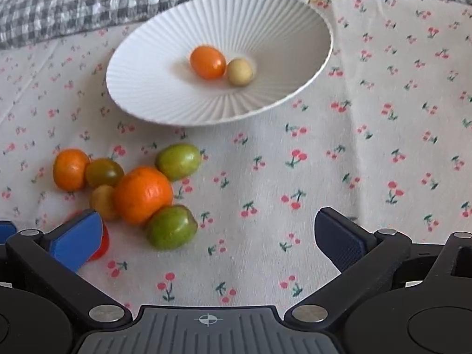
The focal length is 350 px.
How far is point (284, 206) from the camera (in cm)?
22.6
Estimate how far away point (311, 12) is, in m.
0.319
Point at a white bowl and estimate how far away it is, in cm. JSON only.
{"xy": [161, 95], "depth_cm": 31.3}
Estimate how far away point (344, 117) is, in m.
0.270
